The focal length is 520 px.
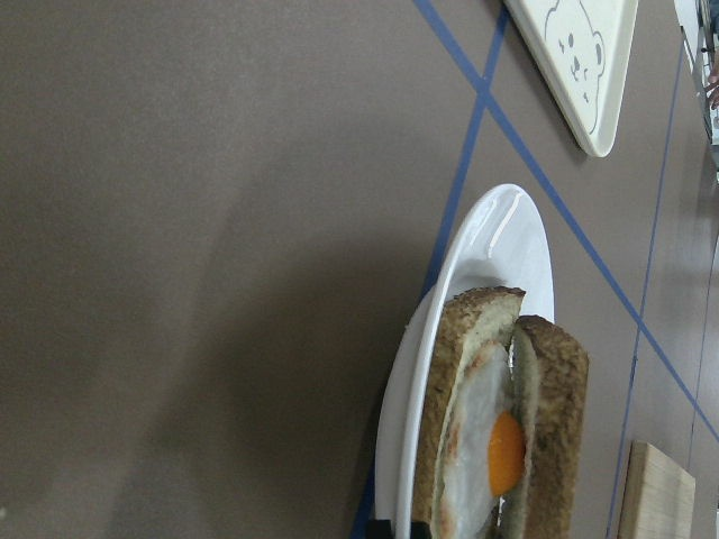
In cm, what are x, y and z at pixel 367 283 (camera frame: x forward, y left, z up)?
(22.8, -0.3, -0.5)

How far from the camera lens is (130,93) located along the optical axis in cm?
14.8

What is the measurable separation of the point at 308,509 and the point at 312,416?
0.04 metres

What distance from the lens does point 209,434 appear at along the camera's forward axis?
171 millimetres

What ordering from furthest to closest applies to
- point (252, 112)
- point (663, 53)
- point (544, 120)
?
point (663, 53) > point (544, 120) > point (252, 112)

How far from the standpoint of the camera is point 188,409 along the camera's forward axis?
165mm

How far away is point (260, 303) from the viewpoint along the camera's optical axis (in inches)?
7.27

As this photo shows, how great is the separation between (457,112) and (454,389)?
0.524 ft

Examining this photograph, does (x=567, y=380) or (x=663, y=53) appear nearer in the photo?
(x=567, y=380)

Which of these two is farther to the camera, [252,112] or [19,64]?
[252,112]

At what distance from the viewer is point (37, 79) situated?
5.13 inches

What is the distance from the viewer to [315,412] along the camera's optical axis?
8.13 inches

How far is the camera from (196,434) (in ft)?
0.55

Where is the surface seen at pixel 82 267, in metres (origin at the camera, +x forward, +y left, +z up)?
(0.140, 0.074, 0.001)

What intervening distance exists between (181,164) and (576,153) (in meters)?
0.34

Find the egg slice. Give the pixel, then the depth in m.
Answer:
(478, 450), 0.202 m

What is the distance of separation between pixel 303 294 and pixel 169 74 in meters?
0.09

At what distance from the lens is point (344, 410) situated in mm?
219
